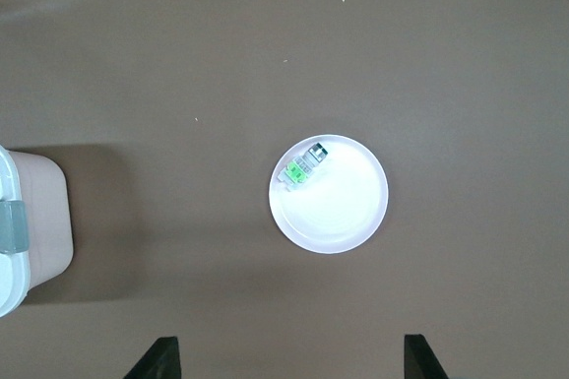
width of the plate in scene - 7.3in
